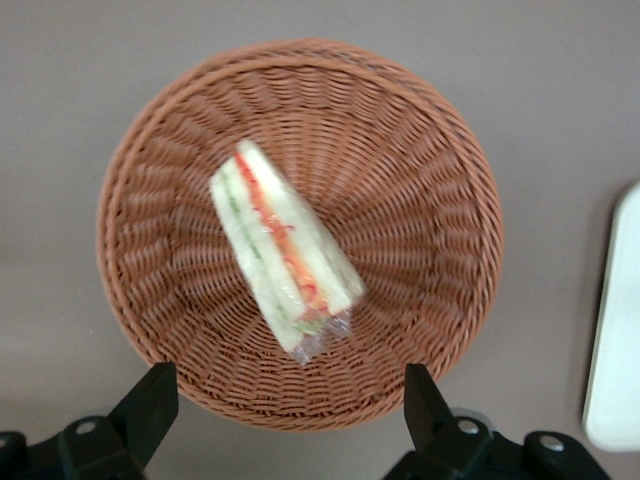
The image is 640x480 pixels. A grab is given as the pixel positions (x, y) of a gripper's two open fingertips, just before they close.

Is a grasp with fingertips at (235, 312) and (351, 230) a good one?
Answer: Yes

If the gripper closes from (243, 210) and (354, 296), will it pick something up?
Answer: No

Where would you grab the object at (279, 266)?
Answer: [[240, 312], [341, 223]]

